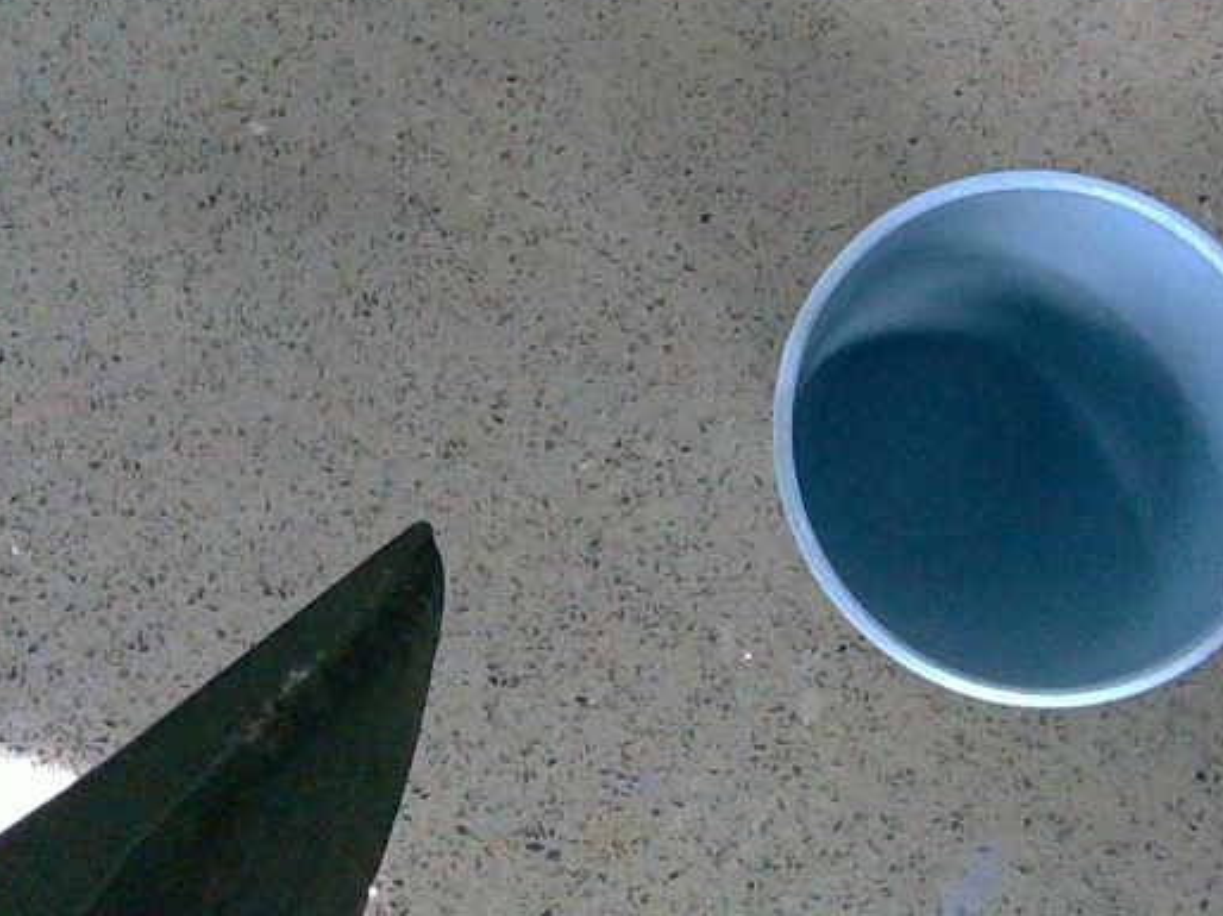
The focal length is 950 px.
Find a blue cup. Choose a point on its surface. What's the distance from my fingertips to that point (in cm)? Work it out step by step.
Where the fingertips would meet: pixel (818, 559), depth ≈ 10.2 cm
Blue cup: pixel (1038, 417), depth ≈ 23.7 cm
Forward = object depth − fingertip depth = 23.7 − 10.2 = 13.5 cm
Right of the fingertips ≈ 6.7 cm
Down from the fingertips ≈ -0.7 cm
Total distance = √(forward² + right² + down²) = √(13.5² + 6.7² + (-0.7)²) = 15.1 cm
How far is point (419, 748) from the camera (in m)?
0.227
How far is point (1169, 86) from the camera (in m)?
0.255
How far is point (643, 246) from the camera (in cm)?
24.7
